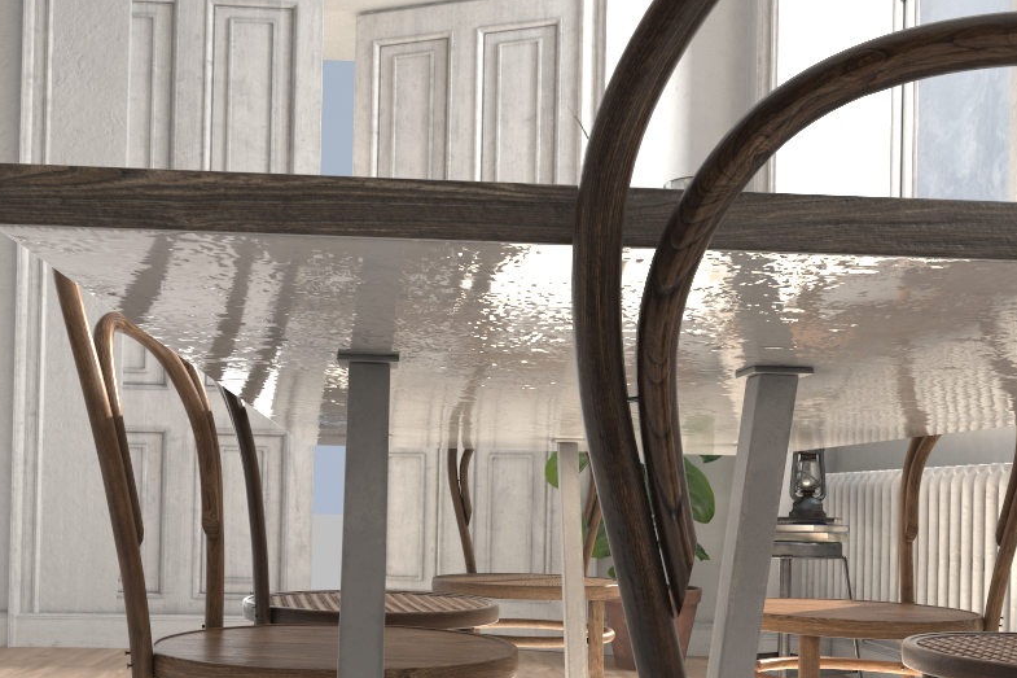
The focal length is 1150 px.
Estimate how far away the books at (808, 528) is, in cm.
354.1
